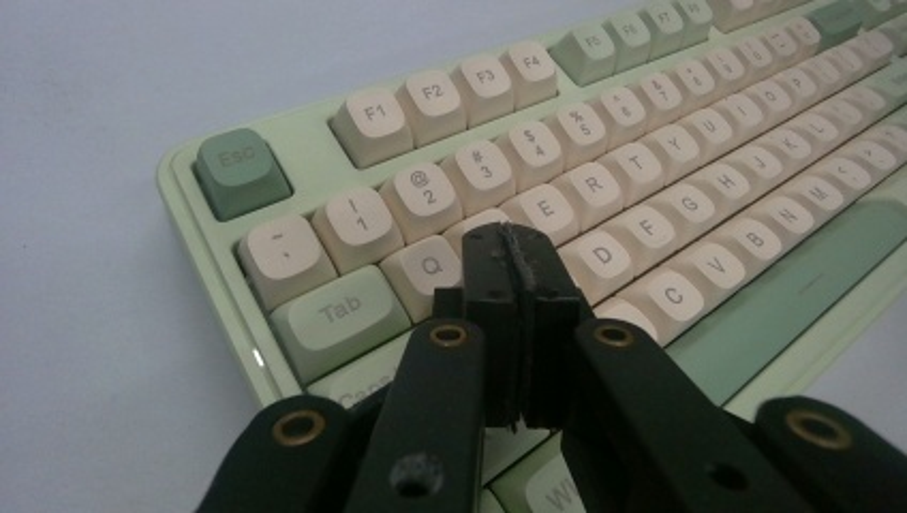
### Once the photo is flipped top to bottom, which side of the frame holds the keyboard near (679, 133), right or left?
Right.

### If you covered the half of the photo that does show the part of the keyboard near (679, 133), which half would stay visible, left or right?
Left.

